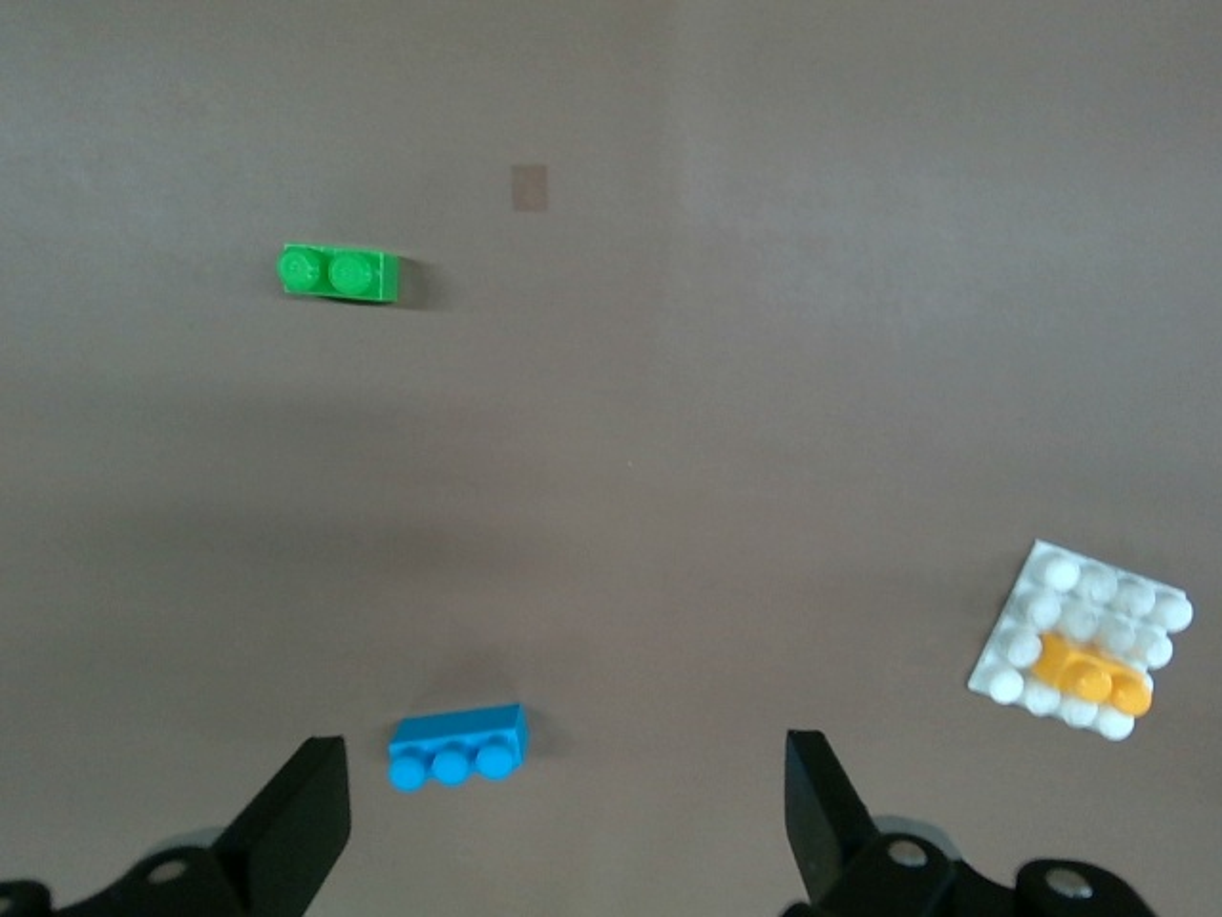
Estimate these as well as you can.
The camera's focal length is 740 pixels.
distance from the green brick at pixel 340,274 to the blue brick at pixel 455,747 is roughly 0.337 m
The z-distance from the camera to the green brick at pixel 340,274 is 0.457 m.
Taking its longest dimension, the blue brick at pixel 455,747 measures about 0.101 m.
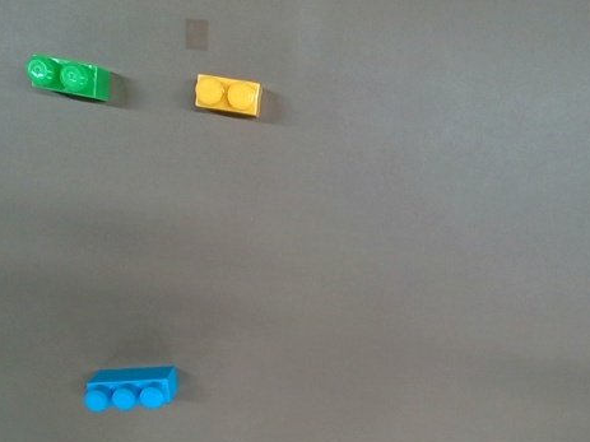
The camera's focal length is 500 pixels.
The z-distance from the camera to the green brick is 0.476 m.
